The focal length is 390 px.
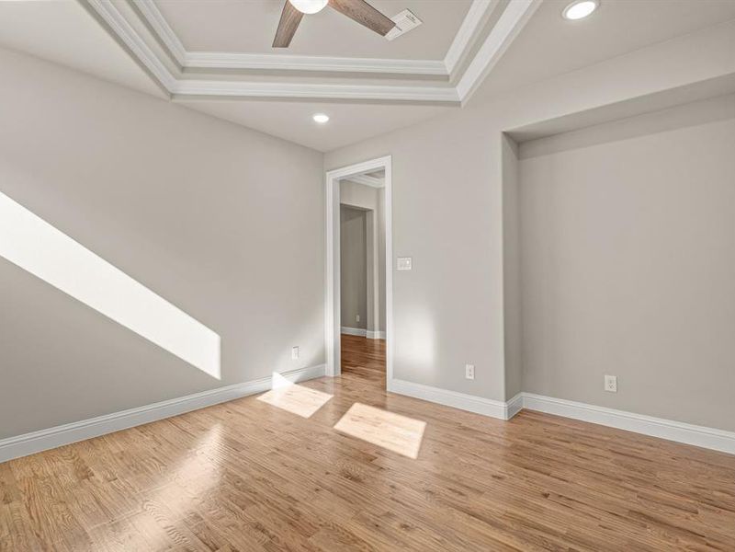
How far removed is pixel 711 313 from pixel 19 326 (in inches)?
181

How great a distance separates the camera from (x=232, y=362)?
3692 mm

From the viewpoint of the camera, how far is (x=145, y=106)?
3.11 m

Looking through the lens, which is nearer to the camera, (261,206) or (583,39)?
(583,39)

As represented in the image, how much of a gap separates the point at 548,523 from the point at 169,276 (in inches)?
122

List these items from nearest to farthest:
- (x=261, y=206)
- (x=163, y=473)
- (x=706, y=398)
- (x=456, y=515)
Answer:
(x=456, y=515)
(x=163, y=473)
(x=706, y=398)
(x=261, y=206)

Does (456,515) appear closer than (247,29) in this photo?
Yes

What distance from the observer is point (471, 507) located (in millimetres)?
1980

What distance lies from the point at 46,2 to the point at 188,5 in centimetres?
75

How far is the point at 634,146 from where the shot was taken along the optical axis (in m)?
2.98

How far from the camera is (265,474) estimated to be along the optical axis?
2279 millimetres

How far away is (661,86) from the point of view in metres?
2.58

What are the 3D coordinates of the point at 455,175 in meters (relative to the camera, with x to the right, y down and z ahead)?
(0.79, -0.91, 3.56)

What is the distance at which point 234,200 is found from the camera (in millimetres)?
3731

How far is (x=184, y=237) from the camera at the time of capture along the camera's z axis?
3.34 m

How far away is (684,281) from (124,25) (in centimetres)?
410

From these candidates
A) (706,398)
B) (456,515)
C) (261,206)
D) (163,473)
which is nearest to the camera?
(456,515)

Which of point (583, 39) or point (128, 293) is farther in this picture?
point (128, 293)

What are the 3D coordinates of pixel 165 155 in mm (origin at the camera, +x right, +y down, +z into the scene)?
(-1712, -1015, 3232)

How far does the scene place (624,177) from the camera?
3031mm

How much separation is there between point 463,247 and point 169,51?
2.78 metres

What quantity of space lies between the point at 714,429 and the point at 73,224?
182 inches

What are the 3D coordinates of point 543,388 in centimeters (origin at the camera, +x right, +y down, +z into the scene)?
(151, 97, 342)
